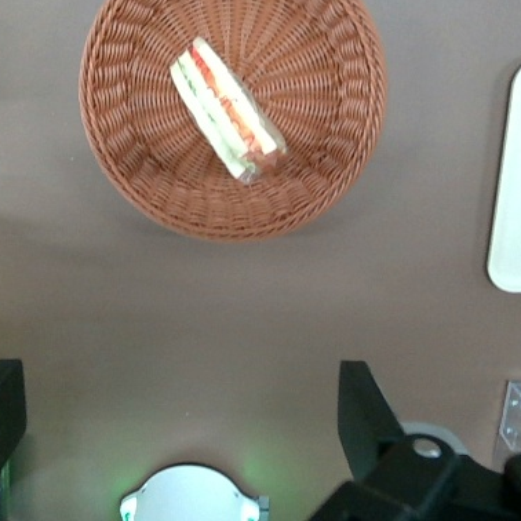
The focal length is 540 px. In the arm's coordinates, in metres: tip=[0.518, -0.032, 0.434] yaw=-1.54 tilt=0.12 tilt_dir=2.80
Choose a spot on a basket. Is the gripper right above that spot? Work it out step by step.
Basket: at (281, 17)
Spot straight below the gripper: (225, 158)
Error right in the image: about 0.054 m
Error up in the image: about 0.121 m
Image right, in the arm's axes = (cos(yaw), sin(yaw)) = (cos(-1.54), sin(-1.54)) = (0.031, -1.000)
Image up, in the arm's axes = (-sin(yaw), cos(yaw)) = (1.000, 0.031)
Move = error right * image right + error up * image up = 0.054 * (0.031, -1.000) + 0.121 * (1.000, 0.031) = (0.123, -0.050) m
Goal = tip + move = (0.518, -0.032) + (0.123, -0.050) = (0.641, -0.082) m
Distance to move = sqrt(0.123^2 + (-0.050)^2) = 0.133 m
Lined up (within 0.02 m)? 0.133 >= 0.02, so no
